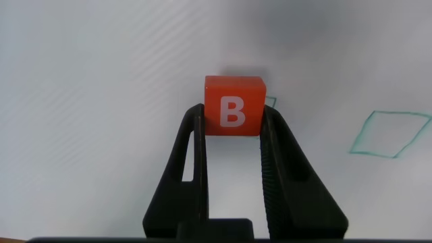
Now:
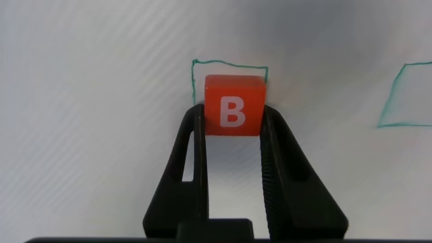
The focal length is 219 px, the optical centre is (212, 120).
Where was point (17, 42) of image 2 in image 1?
[88, 51]
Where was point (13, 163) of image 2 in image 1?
[53, 142]
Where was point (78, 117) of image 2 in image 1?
[119, 113]
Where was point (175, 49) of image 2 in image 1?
[210, 75]
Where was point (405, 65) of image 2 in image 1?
[374, 111]
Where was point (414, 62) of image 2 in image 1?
[381, 110]
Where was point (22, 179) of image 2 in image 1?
[56, 156]
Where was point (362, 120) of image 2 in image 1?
[339, 146]
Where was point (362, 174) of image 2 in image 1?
[333, 187]
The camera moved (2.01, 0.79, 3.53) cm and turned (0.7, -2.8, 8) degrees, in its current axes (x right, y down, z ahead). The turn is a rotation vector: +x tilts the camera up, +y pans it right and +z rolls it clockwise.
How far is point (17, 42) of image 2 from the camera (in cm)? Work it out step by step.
Same point in image 1: (88, 51)
Lens distortion: small
Corrected for the turn = (88, 51) rotated by (-0.7, 2.8, -8) degrees = (94, 72)
Parallax in x = 94 − 17 = 77 px
Pixels from centre = 94 − 212 = -118 px
Depth = (focal length × move right − pixels from centre × move ahead) / parallax = (219 × 2.01 − (-118) × 3.53) / 77 = (440.19 − (-416.54)) / 77 = 856.73 / 77 = 11.1 cm
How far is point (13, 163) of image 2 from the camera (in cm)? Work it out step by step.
Same point in image 1: (53, 142)
Lens distortion: small
Corrected for the turn = (53, 142) rotated by (-0.7, 2.8, -8) degrees = (73, 164)
Parallax in x = 73 − 13 = 60 px
Pixels from centre = 73 − 212 = -139 px
Depth = (focal length × move right − pixels from centre × move ahead) / parallax = (219 × 2.01 − (-139) × 3.53) / 60 = (440.19 − (-490.67)) / 60 = 930.86 / 60 = 15.5 cm
